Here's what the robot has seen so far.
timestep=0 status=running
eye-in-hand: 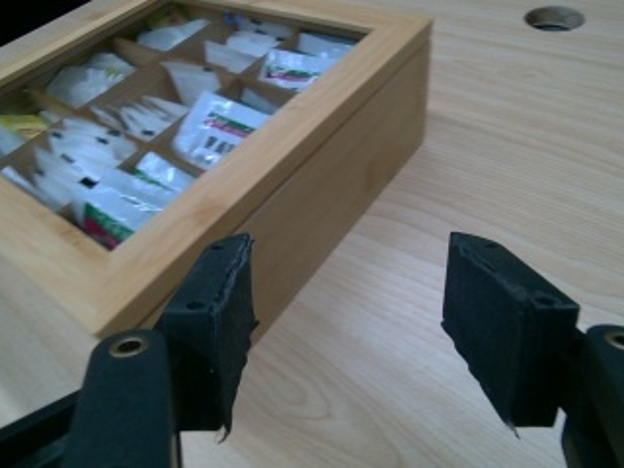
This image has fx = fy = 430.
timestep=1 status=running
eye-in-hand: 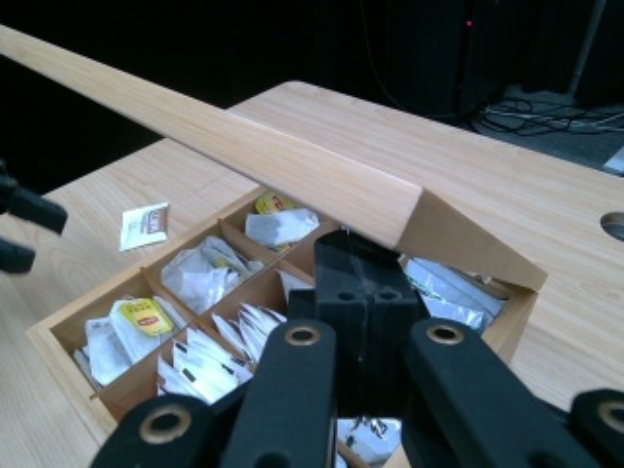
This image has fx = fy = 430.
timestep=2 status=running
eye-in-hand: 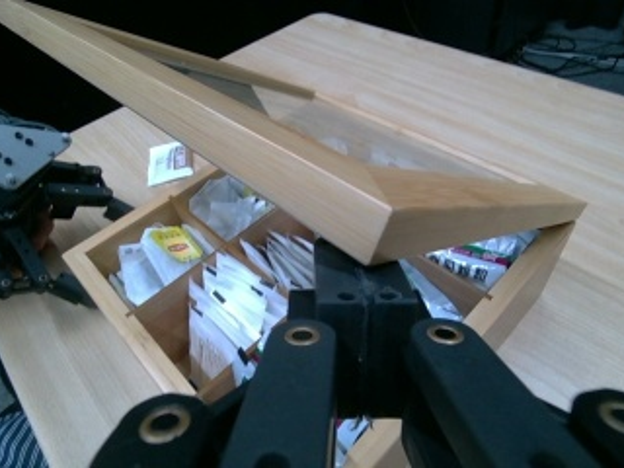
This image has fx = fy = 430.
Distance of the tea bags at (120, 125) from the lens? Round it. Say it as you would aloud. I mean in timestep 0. twenty-four centimetres
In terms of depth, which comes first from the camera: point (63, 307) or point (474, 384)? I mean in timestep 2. point (474, 384)
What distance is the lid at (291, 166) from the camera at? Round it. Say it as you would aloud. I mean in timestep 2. nine centimetres
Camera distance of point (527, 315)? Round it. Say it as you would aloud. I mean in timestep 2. twenty-nine centimetres
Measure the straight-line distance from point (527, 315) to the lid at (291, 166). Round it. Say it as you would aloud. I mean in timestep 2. twenty-six centimetres
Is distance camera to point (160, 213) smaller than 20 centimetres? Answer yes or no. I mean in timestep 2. no
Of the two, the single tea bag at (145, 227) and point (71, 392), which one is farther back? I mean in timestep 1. the single tea bag at (145, 227)
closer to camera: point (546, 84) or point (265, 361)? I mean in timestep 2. point (265, 361)
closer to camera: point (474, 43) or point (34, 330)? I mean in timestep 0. point (34, 330)
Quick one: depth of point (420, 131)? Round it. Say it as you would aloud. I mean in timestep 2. forty-four centimetres
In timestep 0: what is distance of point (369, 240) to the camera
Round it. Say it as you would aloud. twenty-five centimetres
